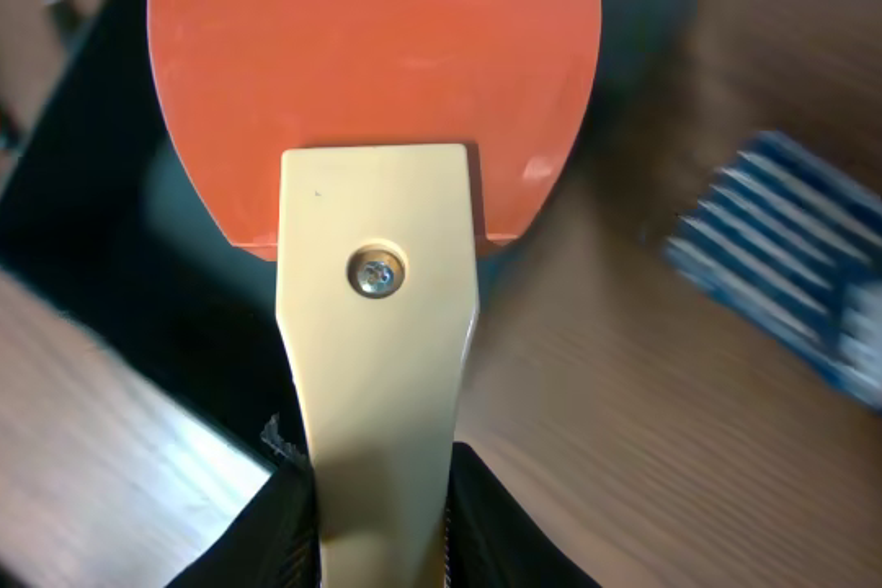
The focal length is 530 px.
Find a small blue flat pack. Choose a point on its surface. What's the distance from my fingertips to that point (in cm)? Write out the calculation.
Where the fingertips would meet: pixel (377, 486), depth ≈ 9.5 cm
Small blue flat pack: pixel (801, 262), depth ≈ 24.7 cm
Ahead = object depth − fingertip depth = 24.7 − 9.5 = 15.2 cm
Right of the fingertips ≈ 19.9 cm
Down from the fingertips ≈ -4.9 cm
Straight-line distance = √(ahead² + right² + down²) = √(15.2² + 19.9² + (-4.9)²) = 25.5 cm
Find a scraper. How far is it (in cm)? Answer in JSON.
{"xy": [376, 115], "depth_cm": 7.8}
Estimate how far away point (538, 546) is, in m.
0.062
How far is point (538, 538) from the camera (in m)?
0.064
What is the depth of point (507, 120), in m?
0.078
